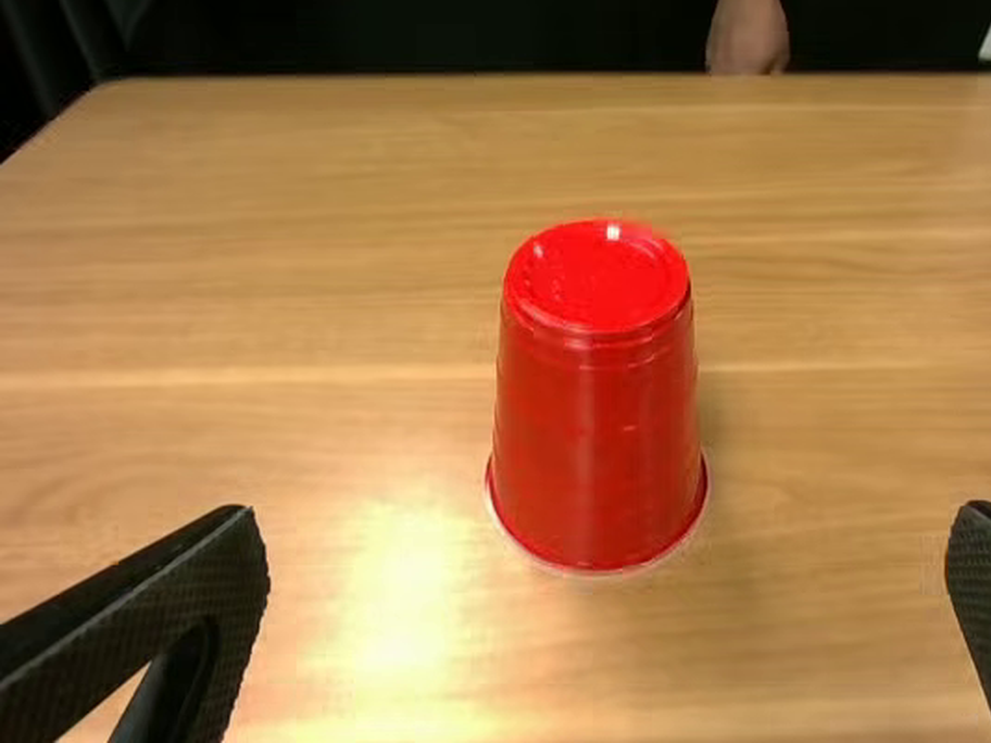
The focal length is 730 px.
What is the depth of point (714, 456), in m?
0.325
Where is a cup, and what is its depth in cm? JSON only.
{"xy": [595, 473], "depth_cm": 25.1}
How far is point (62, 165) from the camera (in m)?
0.503
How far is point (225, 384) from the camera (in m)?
0.352
